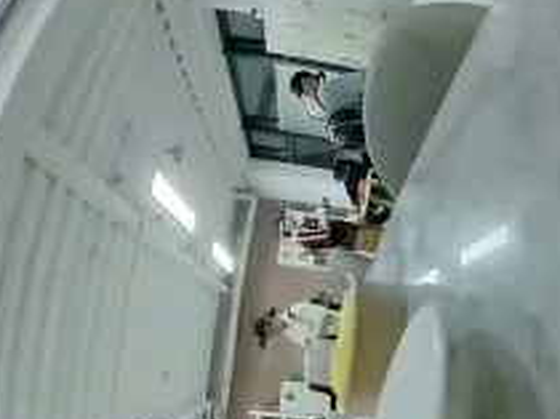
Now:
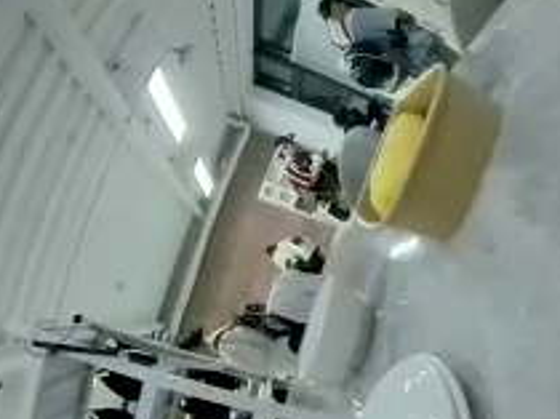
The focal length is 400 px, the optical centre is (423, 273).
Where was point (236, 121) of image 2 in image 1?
[241, 194]
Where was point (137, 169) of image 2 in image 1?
[158, 265]
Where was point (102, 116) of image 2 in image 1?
[116, 227]
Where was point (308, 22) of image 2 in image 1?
[285, 96]
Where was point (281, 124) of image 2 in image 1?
[284, 188]
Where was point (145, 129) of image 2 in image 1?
[158, 227]
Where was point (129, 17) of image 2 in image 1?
[119, 130]
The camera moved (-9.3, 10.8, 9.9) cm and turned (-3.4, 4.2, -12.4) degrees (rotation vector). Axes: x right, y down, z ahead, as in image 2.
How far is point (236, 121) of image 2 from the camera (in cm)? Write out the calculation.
In image 1: (241, 194)
Lens distortion: too large to triangulate
Depth by eye ~ 481.3 cm
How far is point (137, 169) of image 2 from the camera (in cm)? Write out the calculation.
In image 1: (158, 265)
Lens distortion: too large to triangulate
Depth by eye ~ 339.6 cm
